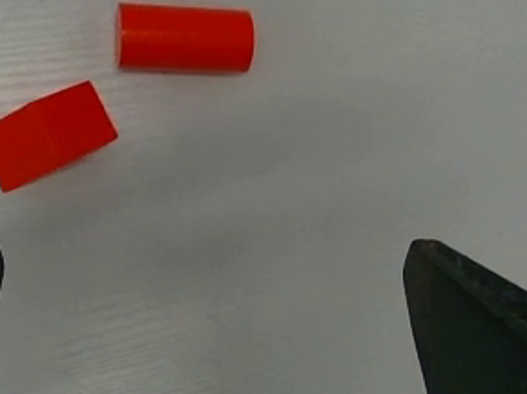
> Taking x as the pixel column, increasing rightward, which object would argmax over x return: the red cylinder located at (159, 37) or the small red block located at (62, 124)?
the red cylinder
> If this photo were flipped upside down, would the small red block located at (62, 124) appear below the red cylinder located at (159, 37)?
no
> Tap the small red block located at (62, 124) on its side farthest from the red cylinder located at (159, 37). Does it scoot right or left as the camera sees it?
right
